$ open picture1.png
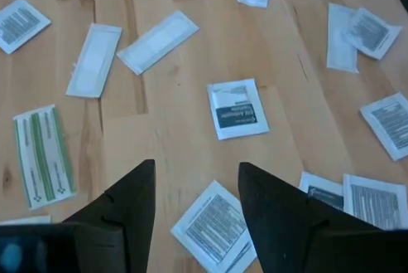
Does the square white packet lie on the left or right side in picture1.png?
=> right
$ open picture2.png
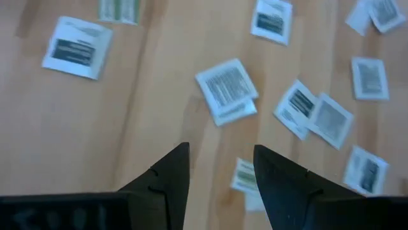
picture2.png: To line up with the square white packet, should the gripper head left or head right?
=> right
